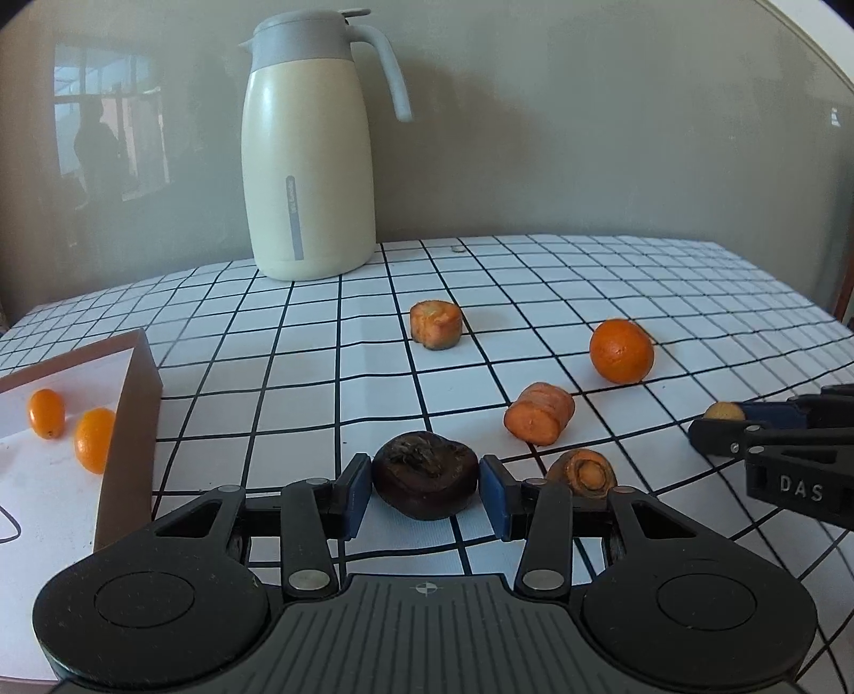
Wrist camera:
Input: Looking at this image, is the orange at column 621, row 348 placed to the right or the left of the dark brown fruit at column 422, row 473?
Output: right
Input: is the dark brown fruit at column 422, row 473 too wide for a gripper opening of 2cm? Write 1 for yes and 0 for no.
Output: 1
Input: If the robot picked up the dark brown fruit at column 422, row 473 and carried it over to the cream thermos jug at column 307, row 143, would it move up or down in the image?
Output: up
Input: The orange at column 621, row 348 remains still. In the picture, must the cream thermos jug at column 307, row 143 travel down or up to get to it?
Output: down
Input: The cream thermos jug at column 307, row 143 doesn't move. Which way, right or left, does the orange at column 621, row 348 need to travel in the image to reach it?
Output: left
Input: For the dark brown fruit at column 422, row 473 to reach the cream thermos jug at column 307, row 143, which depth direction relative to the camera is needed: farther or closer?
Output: farther
